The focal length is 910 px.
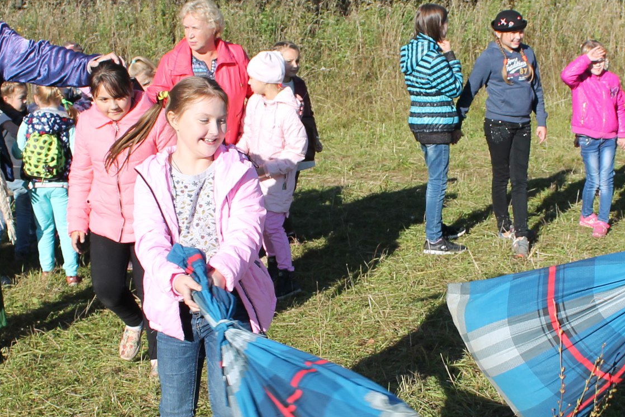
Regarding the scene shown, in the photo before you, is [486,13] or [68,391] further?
[486,13]

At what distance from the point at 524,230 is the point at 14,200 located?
4.19 m

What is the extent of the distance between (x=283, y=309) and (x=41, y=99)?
8.17ft

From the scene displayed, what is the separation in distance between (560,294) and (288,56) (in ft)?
14.4

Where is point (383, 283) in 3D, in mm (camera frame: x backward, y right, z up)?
(-6939, 544, -571)

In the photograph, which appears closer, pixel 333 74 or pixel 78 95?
pixel 78 95

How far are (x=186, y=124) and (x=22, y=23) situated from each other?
1189 cm

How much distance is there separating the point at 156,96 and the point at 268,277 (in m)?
3.13

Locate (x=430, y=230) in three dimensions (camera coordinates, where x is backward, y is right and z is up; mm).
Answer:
(-7711, 1004, -193)

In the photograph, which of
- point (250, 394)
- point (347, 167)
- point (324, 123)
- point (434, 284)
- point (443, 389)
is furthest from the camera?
point (324, 123)

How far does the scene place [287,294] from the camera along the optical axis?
679 cm

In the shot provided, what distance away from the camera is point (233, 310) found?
11.4 feet

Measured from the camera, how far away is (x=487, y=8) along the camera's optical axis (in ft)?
51.9

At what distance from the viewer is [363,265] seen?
7350 millimetres

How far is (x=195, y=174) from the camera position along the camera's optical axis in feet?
11.6

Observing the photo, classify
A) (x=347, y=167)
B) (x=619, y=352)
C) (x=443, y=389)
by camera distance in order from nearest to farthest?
(x=619, y=352) → (x=443, y=389) → (x=347, y=167)

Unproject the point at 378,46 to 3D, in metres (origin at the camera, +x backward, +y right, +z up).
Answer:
(-14.78, 1.07, 2.59)

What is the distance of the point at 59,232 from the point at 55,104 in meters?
0.98

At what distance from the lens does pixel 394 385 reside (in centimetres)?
509

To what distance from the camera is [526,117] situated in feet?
24.1

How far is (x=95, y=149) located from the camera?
5664mm

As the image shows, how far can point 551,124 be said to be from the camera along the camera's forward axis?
44.6 feet

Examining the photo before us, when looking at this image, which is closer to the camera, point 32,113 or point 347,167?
point 32,113
